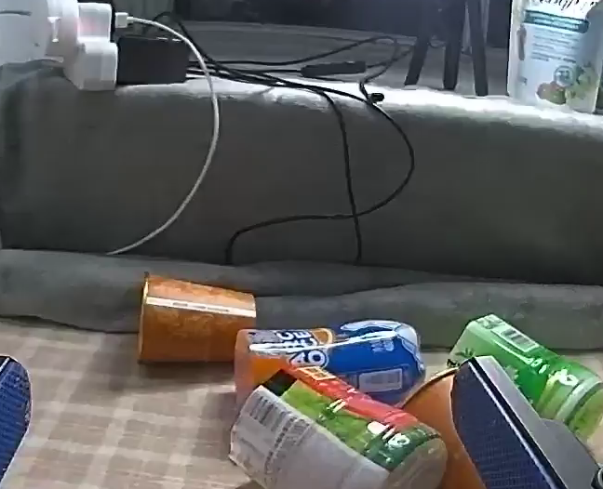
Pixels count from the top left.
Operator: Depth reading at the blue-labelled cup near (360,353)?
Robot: About 37.4 centimetres.
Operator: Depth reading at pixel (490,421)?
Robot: About 9.7 centimetres.
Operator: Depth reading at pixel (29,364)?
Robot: About 40.7 centimetres.
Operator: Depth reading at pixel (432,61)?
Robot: About 54.3 centimetres.
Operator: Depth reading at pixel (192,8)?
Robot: About 116.5 centimetres.
